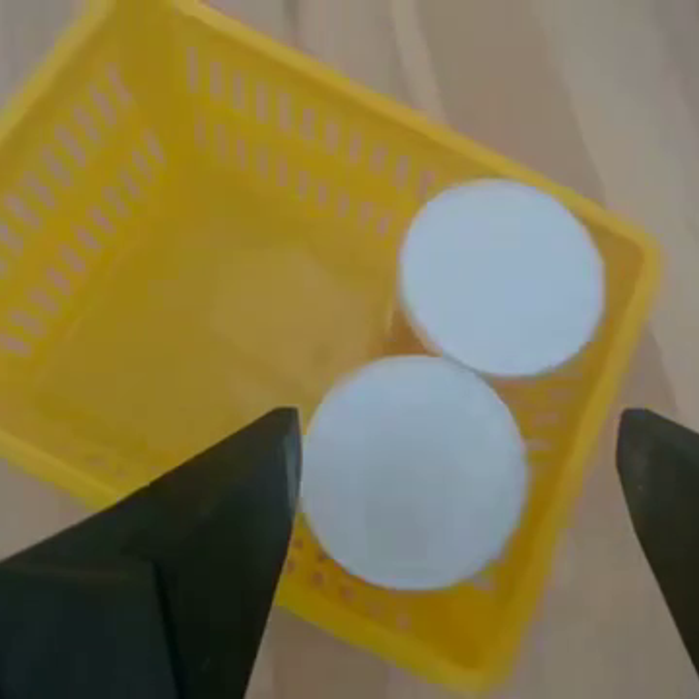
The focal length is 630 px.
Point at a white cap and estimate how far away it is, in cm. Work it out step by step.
Location: (416, 449)
Opposite edges: (414, 356), (414, 589)
Apparent span = 589 - 356 = 233 px
Real span ~ 4.3 cm
Depth = focal length * real span / apparent span = 630 * 4.3 / 233 = 11.6 cm
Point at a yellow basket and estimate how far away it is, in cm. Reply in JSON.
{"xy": [127, 292], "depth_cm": 18.7}
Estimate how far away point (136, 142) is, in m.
0.178
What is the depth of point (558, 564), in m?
0.181
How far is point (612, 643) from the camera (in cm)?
17.7
